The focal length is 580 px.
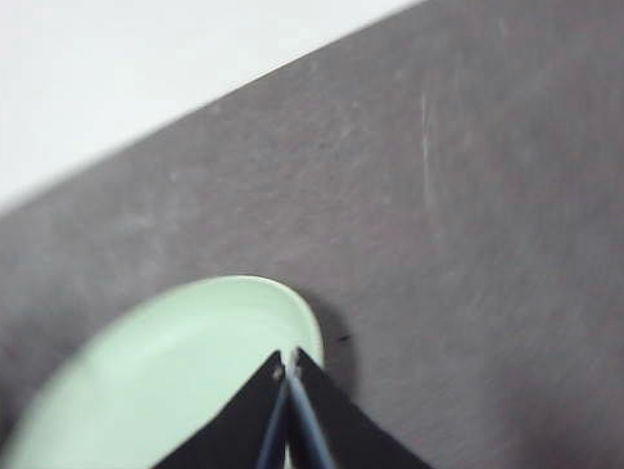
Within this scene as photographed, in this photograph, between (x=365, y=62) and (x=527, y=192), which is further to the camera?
(x=365, y=62)

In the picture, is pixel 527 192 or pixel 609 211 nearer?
pixel 609 211

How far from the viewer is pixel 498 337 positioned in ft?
0.869

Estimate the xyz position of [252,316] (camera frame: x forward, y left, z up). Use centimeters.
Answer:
(34.5, 3.6, -5.0)

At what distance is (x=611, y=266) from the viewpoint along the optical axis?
0.266m

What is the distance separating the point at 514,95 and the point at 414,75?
13.2cm

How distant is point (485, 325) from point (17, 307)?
0.473 metres

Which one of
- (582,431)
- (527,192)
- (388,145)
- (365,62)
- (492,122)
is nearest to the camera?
(582,431)

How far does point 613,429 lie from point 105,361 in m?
0.289

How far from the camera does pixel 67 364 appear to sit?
1.417 feet

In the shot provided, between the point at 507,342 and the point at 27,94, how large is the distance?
71.8 cm

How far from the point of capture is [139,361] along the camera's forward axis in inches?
14.48

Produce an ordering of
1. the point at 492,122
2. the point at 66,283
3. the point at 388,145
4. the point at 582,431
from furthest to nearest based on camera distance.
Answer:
the point at 66,283, the point at 388,145, the point at 492,122, the point at 582,431

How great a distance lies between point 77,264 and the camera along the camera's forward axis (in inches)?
22.60

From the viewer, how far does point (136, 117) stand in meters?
0.788

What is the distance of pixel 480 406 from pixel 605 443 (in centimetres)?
4.8

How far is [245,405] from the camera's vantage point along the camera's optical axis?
0.099 m

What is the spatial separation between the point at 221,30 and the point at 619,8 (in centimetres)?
45.2

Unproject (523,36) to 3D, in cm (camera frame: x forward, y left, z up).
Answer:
(48.9, -17.2, 16.2)

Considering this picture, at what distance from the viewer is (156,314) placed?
0.377m

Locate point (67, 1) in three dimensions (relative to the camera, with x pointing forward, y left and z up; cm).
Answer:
(69.9, 29.5, 28.0)

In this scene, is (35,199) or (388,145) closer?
(388,145)

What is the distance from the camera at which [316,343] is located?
0.918ft
